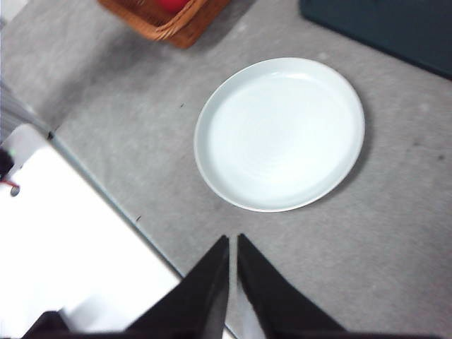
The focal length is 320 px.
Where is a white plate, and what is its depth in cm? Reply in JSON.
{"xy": [280, 132], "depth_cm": 36.0}
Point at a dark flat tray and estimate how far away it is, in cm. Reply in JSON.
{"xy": [382, 32], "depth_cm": 35.8}
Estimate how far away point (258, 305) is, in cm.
7.7
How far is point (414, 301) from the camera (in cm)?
26.8
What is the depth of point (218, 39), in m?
0.45
